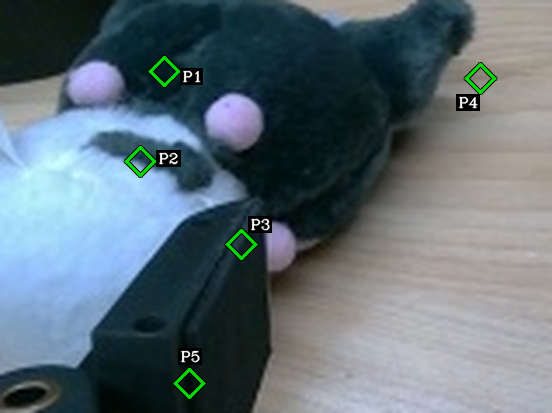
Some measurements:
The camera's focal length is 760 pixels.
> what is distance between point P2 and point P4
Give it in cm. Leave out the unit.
11.5
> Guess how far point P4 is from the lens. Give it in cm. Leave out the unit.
21.0
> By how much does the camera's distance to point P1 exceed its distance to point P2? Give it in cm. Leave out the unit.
2.1
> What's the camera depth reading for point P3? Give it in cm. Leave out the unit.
9.2
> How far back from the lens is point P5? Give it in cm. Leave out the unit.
7.4
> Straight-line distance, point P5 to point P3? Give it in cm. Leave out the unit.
2.3
